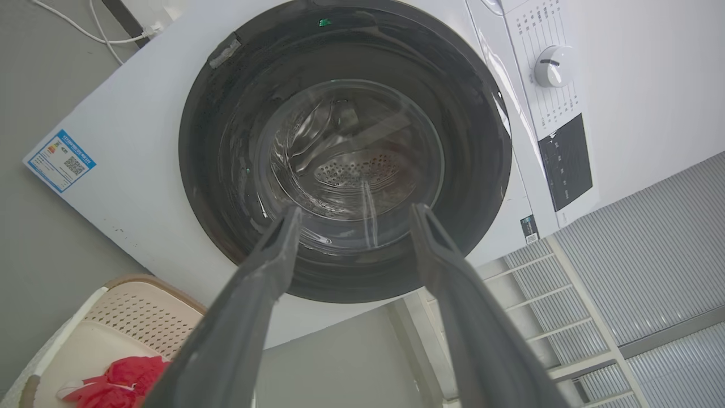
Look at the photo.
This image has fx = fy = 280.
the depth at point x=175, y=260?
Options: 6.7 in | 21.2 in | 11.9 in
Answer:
21.2 in
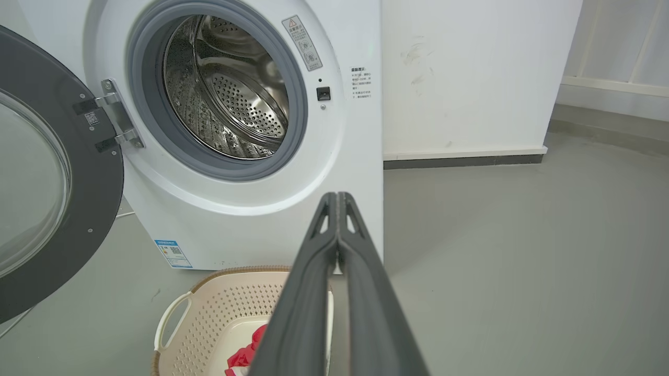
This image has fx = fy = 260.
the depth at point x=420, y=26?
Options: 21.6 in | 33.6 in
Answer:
33.6 in
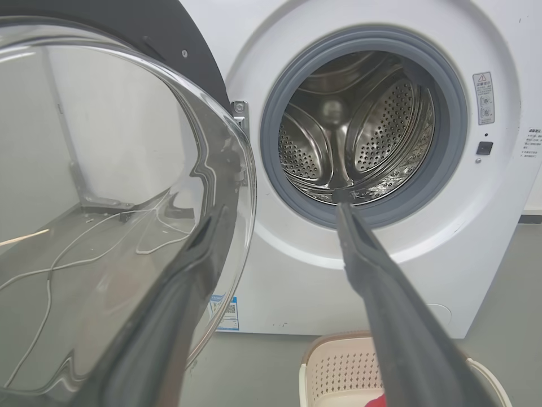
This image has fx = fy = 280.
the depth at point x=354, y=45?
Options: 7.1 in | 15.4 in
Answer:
15.4 in
